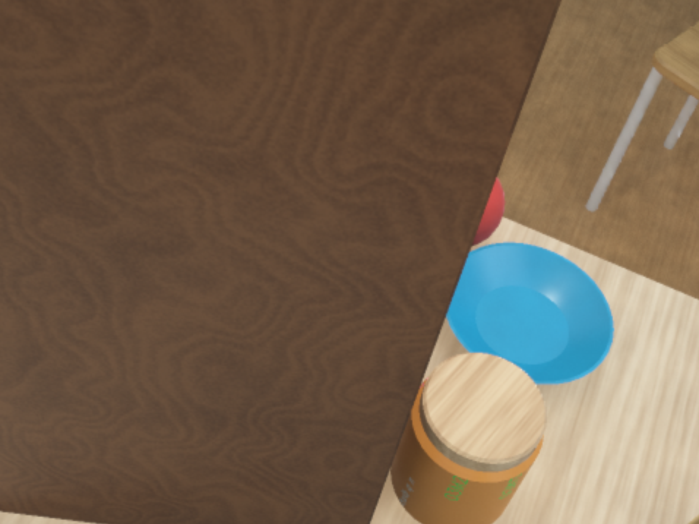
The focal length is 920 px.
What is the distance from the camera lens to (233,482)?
0.541 meters

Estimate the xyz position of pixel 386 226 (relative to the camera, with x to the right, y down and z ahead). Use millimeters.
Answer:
(15, -14, 363)

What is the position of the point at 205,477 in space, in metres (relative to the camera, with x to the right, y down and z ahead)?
(-0.083, 0.125, 0.539)

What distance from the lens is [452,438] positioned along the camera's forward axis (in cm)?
55.3

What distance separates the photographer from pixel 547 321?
2.471ft

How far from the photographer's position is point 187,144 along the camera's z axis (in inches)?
13.44

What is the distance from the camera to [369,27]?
0.966 feet

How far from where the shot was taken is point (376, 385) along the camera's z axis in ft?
1.476

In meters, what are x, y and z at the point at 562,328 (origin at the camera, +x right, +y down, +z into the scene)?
(0.177, 0.055, 0.750)

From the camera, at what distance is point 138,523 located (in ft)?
1.951

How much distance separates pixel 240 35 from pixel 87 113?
6.9 centimetres

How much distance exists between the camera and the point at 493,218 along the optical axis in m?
0.757

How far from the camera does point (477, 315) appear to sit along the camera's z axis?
747mm
